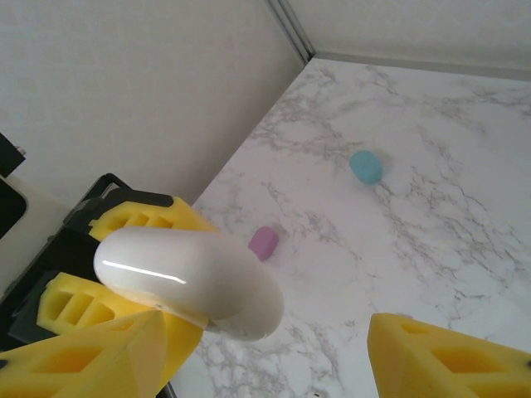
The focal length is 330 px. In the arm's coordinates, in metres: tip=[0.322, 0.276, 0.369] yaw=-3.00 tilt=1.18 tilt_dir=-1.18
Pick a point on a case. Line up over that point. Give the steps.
Case: at (187, 282)
Spot straight below the gripper: (266, 325)
Gap right in the image ≈ -0.008 m
Gap up in the image ≈ 0.005 m
Image right, in the arm's axes = (cos(yaw), sin(yaw)) = (cos(-3.00), sin(-3.00)) = (-0.990, -0.141)
Image up, in the arm's axes = (-sin(yaw), cos(yaw)) = (0.141, -0.990)
Move = gap right × image right + gap up × image up = -0.008 × (-0.990, -0.141) + 0.005 × (0.141, -0.990) = (0.009, -0.004) m
New position = tip + move = (0.322, 0.276) + (0.009, -0.004) = (0.331, 0.272) m
Length of the move = √(0.009² + (-0.004)²) = 0.010 m
Already lined up (within 0.02 m)? 0.010 < 0.02, so yes
